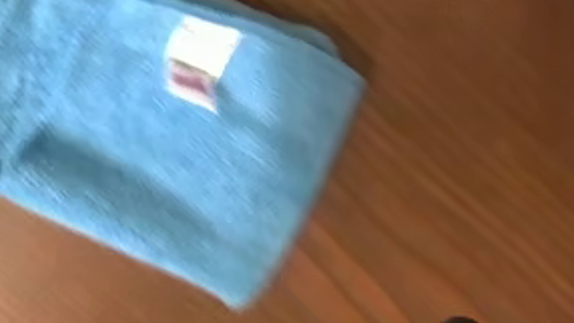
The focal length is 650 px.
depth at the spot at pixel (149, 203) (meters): 0.272
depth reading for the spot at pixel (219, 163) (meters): 0.278
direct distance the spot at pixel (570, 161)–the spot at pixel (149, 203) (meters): 0.193
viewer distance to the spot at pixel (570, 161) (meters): 0.329
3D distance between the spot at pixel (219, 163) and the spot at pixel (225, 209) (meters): 0.020
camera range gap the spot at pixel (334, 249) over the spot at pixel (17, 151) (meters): 0.051
